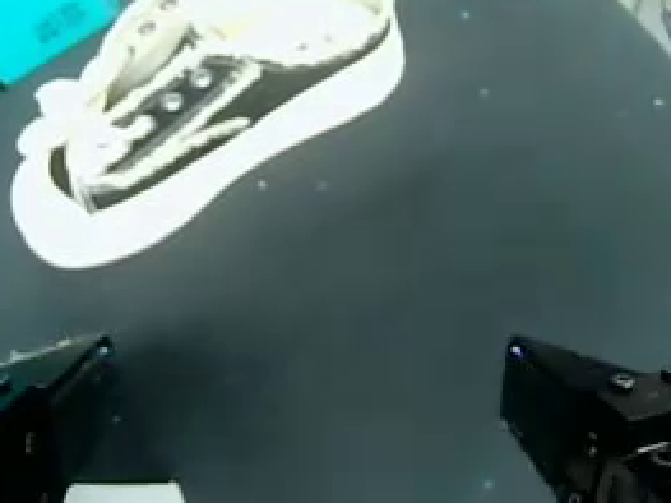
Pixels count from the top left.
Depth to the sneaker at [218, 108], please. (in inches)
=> It's about 9.8 inches away.
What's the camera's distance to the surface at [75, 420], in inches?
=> Its depth is about 3.3 inches.
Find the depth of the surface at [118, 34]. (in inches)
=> 10.4 inches from the camera.
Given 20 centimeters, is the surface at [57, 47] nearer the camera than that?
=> no
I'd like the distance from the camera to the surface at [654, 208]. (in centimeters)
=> 25.2 centimeters or so.
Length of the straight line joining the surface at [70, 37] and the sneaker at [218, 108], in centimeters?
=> ~24.5 centimeters
